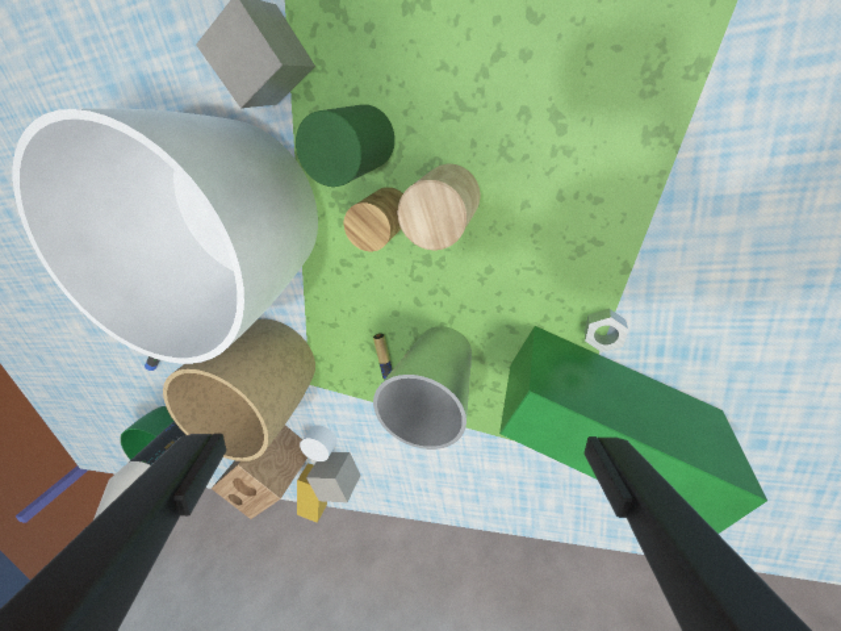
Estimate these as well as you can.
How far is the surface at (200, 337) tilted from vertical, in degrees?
4 degrees

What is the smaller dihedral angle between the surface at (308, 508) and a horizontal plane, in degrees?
0 degrees

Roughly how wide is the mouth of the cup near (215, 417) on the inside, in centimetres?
9 cm

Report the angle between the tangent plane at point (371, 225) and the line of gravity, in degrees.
90 degrees

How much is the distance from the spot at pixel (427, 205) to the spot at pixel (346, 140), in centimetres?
6 cm

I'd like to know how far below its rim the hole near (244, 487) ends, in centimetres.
1 cm

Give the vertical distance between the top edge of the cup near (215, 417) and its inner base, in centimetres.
9 cm

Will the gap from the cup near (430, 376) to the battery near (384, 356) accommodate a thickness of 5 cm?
No

